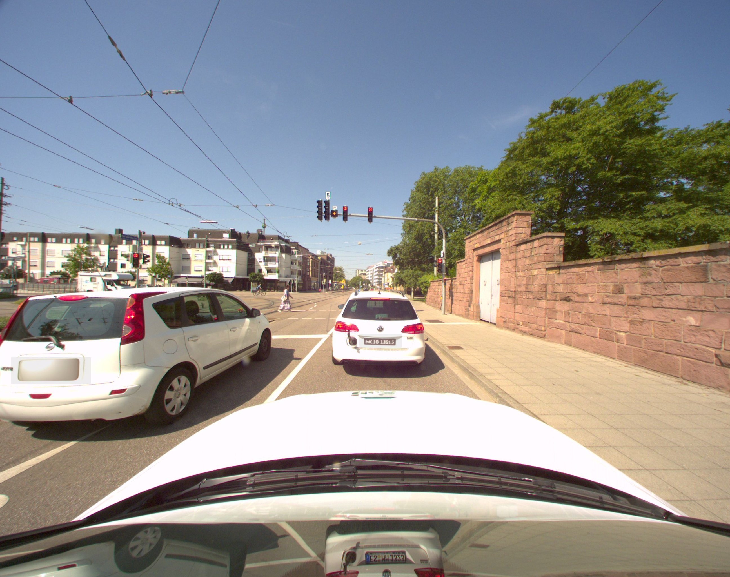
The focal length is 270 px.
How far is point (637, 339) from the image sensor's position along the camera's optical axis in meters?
4.79

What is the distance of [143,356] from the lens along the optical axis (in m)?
2.82

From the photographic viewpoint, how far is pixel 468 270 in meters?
13.1

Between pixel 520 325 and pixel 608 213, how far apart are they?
30.5ft

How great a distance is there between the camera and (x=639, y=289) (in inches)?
188

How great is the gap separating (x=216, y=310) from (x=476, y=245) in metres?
10.9

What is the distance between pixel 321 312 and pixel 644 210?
637 inches

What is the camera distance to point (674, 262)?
4.22 m

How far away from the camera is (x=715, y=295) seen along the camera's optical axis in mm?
3720

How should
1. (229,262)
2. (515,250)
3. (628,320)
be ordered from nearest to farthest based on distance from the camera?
1. (628,320)
2. (515,250)
3. (229,262)

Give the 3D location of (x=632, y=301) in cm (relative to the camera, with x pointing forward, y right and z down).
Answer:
(490, 470, 26)

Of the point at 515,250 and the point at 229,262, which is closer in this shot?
the point at 515,250

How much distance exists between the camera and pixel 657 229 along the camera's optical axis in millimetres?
11037

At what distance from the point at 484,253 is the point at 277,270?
238ft

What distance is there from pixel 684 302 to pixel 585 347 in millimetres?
2187

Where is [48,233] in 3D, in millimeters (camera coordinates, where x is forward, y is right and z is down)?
(63018, -74304, -12079)

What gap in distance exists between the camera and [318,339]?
7878 millimetres

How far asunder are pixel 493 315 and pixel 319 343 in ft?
24.0

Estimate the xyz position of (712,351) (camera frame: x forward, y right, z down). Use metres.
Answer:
(3.71, 4.66, 0.86)

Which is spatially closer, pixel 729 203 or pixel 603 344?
pixel 603 344

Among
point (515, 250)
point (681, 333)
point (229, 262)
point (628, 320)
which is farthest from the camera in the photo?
point (229, 262)

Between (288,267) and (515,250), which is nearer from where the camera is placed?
(515,250)

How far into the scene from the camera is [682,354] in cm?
408
